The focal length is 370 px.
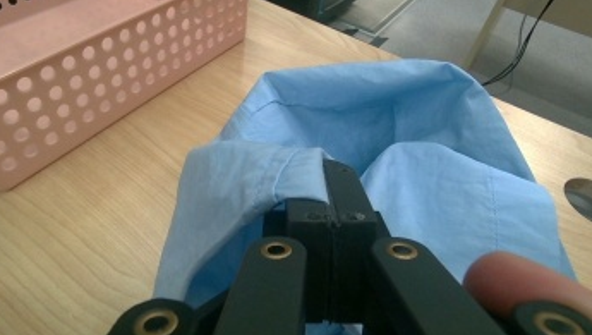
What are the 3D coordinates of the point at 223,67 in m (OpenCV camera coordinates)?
(-0.071, -0.097, 0.362)

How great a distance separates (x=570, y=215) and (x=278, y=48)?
0.980 ft

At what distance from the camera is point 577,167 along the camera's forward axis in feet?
1.075

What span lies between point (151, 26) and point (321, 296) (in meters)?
0.260

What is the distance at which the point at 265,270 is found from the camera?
0.065 m

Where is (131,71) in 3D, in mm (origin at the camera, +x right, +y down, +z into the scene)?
(-127, -74, 282)

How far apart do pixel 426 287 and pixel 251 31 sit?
15.59 inches

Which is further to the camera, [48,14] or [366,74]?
[48,14]

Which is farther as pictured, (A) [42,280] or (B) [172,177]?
(B) [172,177]

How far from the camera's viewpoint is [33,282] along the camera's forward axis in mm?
210

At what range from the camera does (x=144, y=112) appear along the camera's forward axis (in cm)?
30.9

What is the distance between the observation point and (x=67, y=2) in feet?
1.316

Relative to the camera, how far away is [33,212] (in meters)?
0.238

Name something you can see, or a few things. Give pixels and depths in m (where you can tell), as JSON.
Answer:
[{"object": "cloth", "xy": [429, 158]}, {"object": "basket", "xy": [95, 81], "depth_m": 0.257}]

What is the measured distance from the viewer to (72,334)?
7.67 inches

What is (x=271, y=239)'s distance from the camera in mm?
74

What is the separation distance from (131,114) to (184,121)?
0.146 ft

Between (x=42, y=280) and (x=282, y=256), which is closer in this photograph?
(x=282, y=256)
